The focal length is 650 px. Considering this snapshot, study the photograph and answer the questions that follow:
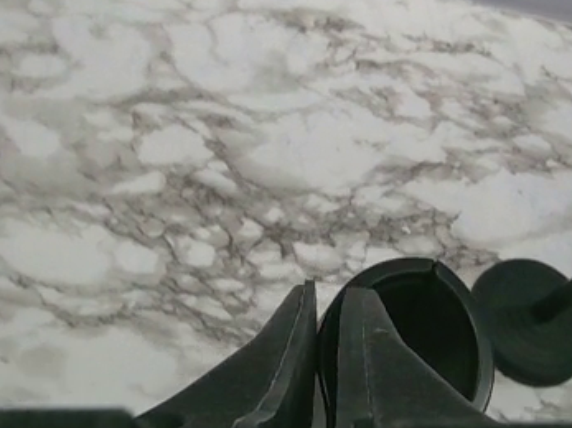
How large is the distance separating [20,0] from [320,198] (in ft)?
1.008

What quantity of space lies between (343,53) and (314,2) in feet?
0.230

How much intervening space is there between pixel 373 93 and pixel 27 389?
0.381m

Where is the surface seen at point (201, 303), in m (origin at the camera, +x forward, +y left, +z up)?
(0.472, 0.059, -0.064)

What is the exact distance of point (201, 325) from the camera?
0.464 m

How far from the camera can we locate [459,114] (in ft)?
2.028

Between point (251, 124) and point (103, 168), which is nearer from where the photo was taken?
point (103, 168)

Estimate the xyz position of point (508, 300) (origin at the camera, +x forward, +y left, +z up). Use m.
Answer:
(0.501, -0.179, -0.070)

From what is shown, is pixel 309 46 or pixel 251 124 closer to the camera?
pixel 251 124

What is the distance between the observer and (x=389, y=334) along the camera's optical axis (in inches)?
4.33

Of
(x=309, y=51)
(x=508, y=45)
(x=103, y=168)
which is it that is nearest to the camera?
(x=103, y=168)

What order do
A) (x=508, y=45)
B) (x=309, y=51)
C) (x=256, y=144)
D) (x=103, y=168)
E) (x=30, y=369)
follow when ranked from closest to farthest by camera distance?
(x=30, y=369)
(x=103, y=168)
(x=256, y=144)
(x=309, y=51)
(x=508, y=45)

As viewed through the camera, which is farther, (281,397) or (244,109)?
(244,109)

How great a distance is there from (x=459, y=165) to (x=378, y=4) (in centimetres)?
20.7

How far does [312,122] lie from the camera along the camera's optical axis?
576 mm

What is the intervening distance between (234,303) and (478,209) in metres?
0.237

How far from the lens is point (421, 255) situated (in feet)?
1.731

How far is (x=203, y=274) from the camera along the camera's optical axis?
483mm

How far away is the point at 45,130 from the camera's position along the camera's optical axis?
20.41 inches

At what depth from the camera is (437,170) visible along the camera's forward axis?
1.894ft

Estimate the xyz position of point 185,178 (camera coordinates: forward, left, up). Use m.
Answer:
(0.521, 0.078, 0.028)

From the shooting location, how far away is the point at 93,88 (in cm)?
54.8

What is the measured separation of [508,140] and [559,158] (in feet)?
0.185
